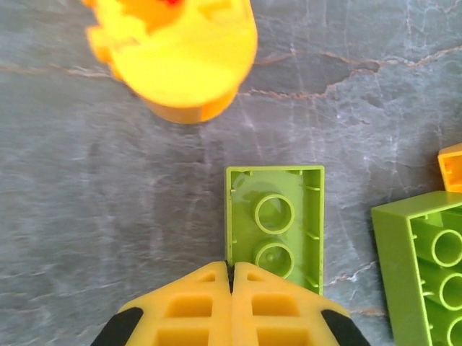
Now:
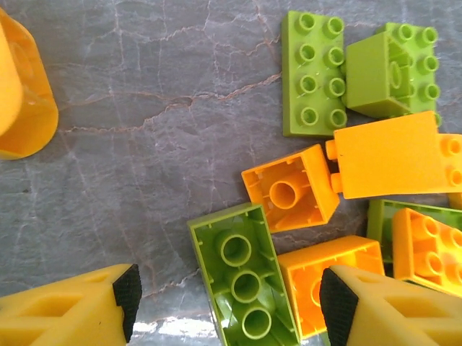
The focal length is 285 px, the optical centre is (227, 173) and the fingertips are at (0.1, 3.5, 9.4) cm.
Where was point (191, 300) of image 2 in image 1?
[362, 297]
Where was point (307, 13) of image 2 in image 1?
out of view
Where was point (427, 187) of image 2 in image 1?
out of view
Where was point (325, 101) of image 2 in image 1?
out of view
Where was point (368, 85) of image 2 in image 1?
out of view
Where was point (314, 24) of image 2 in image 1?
out of view
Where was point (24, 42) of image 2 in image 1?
out of view
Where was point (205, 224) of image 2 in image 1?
[422, 215]
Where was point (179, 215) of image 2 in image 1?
[357, 200]
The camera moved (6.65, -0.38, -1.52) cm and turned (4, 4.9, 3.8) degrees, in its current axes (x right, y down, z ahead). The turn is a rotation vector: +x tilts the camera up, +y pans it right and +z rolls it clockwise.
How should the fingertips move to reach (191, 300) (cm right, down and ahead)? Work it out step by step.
In image 1: (362, 297)
Lens distortion: small
Without the rotation = (362, 297) rotated by (-4, -4.9, -3.8) degrees = (345, 308)
Shift in x = 345 - 191 = 154 px
Pixels from centre = 345 - 227 = 118 px
Depth = (focal length * move right - pixels from centre * move ahead) / shift = (285 * 6.65 - 118 * (-1.52)) / 154 = (1895.25 - (-179.36)) / 154 = 2074.61 / 154 = 13.5 cm
Right of the camera = (x - centre x) * depth / focal length = (191 - 227) * 13.5 / 285 = -1.7 cm
Down from the camera = (y - centre y) * depth / focal length = (300 - 173) * 13.5 / 285 = 6.0 cm
Offset = (right, down, depth) - fingertips = (-1.7, 6.0, 13.5) - (0.1, 3.5, 9.4) = (-1.8, 2.5, 4.1) cm
Would closing now pinch that exact spot? no
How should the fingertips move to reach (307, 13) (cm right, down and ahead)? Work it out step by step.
In image 1: out of view, so can't triangulate
Depth by eye: about 14.1 cm
Right of the camera = (x - centre x) * depth / focal length = (307 - 227) * 14.1 / 285 = 4.0 cm
Down from the camera = (y - centre y) * depth / focal length = (13 - 173) * 14.1 / 285 = -7.9 cm
Offset = (right, down, depth) - fingertips = (4.0, -7.9, 14.1) - (0.1, 3.5, 9.4) = (3.9, -11.4, 4.7) cm
Would closing now pinch that exact spot? no
